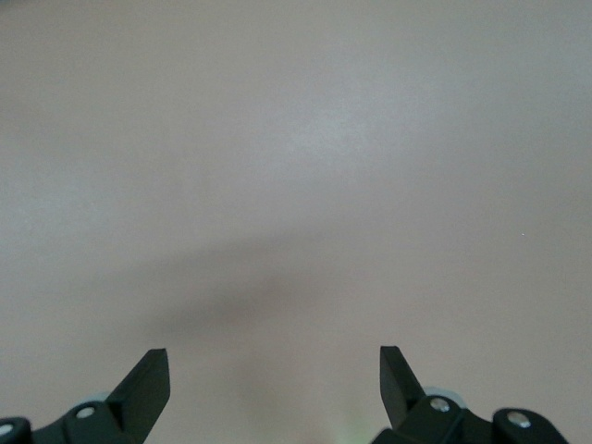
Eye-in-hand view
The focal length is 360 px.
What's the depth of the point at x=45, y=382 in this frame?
about 0.666 m
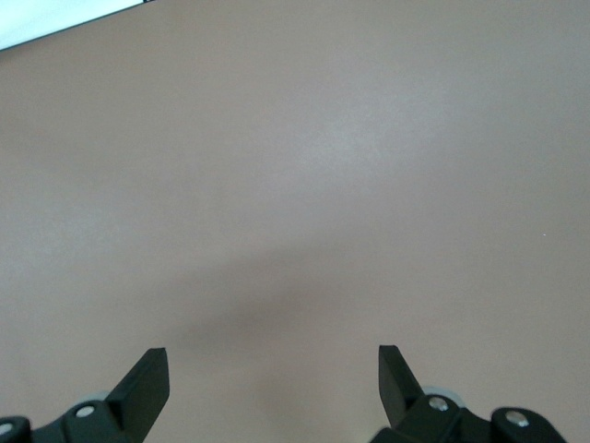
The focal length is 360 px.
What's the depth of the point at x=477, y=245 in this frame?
about 0.623 m
